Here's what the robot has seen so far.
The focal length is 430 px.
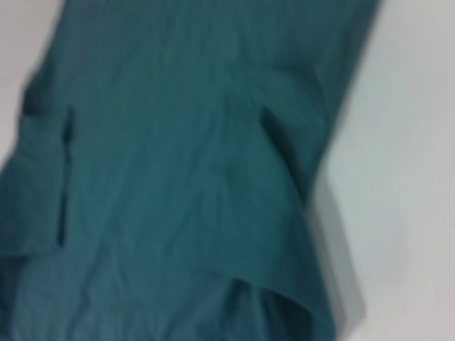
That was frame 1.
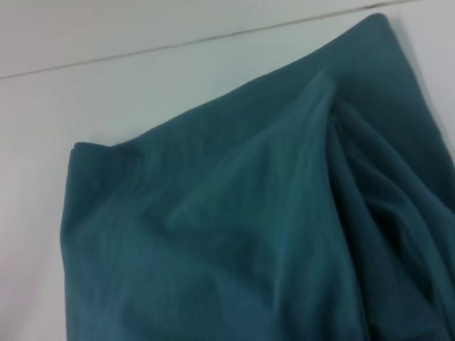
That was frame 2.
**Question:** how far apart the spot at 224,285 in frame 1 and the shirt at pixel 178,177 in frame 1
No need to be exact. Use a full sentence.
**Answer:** The distance of the spot at 224,285 in frame 1 from the shirt at pixel 178,177 in frame 1 is about 116 millimetres.

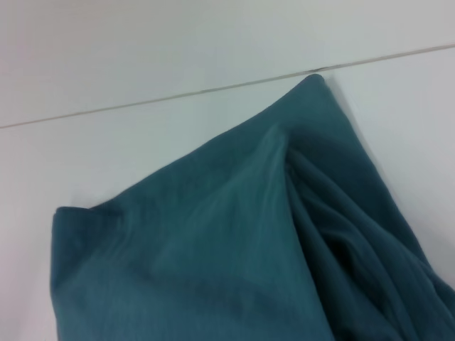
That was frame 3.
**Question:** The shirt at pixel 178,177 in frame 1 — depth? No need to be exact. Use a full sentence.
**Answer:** The depth of the shirt at pixel 178,177 in frame 1 is 392 millimetres.

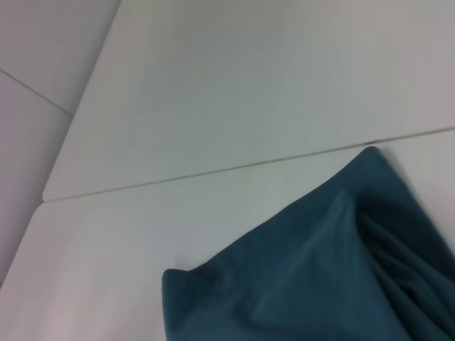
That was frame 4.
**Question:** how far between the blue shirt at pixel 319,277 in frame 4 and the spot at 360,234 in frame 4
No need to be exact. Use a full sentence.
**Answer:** In the real scene, the blue shirt at pixel 319,277 in frame 4 and the spot at 360,234 in frame 4 are separated by 54 millimetres, point to point.

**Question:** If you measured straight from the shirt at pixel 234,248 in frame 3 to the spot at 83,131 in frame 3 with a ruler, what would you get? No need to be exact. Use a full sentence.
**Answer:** The distance of the shirt at pixel 234,248 in frame 3 from the spot at 83,131 in frame 3 is about 252 millimetres.

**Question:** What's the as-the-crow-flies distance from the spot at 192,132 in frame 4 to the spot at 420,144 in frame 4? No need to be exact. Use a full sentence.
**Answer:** The vector from the spot at 192,132 in frame 4 to the spot at 420,144 in frame 4 has a length of 335 millimetres.

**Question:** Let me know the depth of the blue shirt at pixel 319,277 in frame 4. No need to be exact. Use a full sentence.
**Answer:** The range from the camera to the blue shirt at pixel 319,277 in frame 4 is 392 millimetres.

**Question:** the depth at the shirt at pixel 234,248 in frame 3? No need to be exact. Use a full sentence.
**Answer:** Along the camera's viewing axis, the shirt at pixel 234,248 in frame 3 is 321 millimetres out.

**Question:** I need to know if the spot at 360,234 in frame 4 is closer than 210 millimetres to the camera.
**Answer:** no

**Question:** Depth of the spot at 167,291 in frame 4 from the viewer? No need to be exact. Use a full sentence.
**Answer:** Seen from the camera, the spot at 167,291 in frame 4 lies at a depth of 504 millimetres.

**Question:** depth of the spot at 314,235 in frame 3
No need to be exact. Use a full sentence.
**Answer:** The distance between the lens and the spot at 314,235 in frame 3 is 285 millimetres.

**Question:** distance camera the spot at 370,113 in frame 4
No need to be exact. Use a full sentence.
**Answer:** The image puts the spot at 370,113 in frame 4 at a depth of 443 millimetres.

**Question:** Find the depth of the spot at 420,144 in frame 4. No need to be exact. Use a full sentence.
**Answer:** By my estimate, the spot at 420,144 in frame 4 is 391 millimetres from the camera.

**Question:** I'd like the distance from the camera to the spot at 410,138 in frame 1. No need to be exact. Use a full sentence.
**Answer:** The image puts the spot at 410,138 in frame 1 at a depth of 274 millimetres.

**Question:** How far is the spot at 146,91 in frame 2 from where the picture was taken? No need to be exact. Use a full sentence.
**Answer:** The image puts the spot at 146,91 in frame 2 at a depth of 400 millimetres.

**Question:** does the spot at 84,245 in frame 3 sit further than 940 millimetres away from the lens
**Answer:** no

